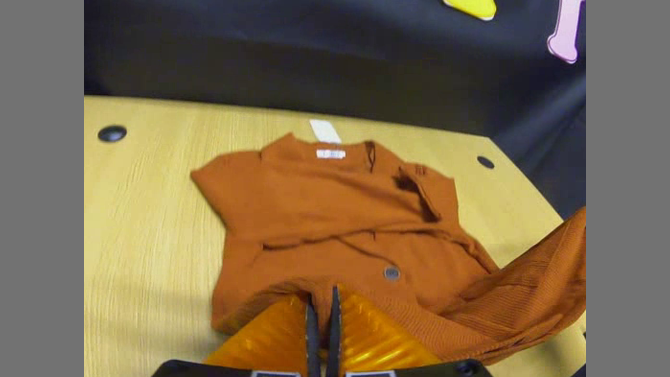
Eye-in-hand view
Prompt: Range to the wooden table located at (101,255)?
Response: Its depth is about 266 mm.

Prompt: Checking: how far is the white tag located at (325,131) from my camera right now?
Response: I'd say 596 mm.

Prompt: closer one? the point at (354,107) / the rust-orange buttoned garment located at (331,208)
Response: It looks like the rust-orange buttoned garment located at (331,208) is nearer.

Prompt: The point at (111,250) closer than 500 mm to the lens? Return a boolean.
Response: True

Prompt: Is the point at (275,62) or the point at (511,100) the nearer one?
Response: Looks like the point at (275,62).

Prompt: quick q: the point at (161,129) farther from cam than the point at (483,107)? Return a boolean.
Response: False

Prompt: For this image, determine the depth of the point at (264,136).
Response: Looks like 528 mm.

